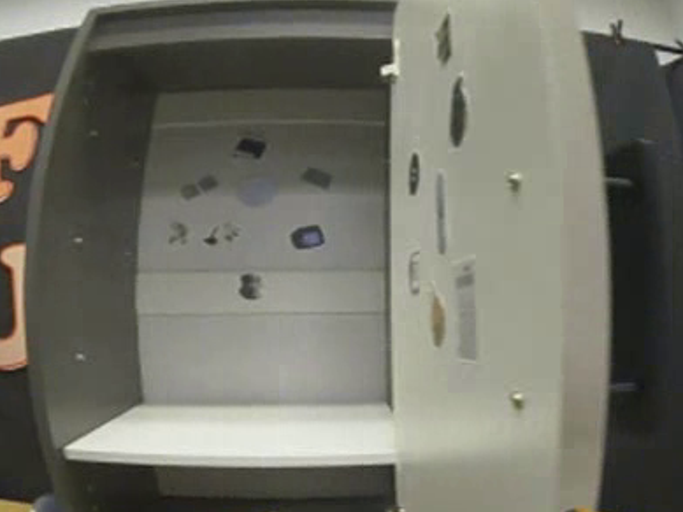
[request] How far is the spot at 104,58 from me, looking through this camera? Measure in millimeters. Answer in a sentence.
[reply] Looking through the camera, the spot at 104,58 is about 249 mm away.
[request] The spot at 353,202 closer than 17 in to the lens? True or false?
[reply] True.
